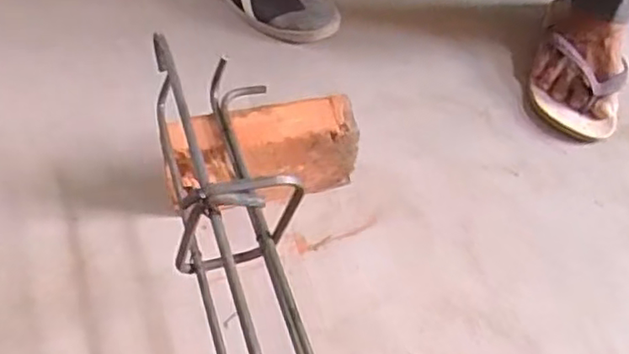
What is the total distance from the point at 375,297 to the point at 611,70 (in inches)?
15.89

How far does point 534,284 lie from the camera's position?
62.1 centimetres

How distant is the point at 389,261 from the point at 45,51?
1.714 ft

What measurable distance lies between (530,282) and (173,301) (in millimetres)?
342

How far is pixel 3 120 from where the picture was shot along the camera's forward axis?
745mm

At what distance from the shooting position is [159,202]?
2.156 ft

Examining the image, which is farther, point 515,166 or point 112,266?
point 515,166

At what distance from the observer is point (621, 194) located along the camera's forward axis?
0.69 m

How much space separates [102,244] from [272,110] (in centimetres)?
21.4

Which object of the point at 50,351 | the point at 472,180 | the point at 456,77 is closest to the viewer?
the point at 50,351

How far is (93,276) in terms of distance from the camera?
611 millimetres

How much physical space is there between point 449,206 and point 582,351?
0.19m

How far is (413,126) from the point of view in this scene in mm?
742

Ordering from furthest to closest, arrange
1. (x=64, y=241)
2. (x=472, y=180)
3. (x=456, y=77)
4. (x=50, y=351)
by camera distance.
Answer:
(x=456, y=77) → (x=472, y=180) → (x=64, y=241) → (x=50, y=351)

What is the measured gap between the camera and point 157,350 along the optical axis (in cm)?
57.1

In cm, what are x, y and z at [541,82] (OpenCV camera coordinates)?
(27.1, -11.3, 77.1)

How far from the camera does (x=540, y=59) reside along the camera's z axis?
784 mm

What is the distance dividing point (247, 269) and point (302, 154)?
0.12 metres

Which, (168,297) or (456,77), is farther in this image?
(456,77)

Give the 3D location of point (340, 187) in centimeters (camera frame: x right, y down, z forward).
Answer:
(2.8, 1.1, 68.5)

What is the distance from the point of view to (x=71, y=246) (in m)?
0.63

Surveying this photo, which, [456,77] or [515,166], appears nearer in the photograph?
[515,166]

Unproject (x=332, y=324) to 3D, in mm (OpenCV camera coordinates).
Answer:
(16, 138, 596)
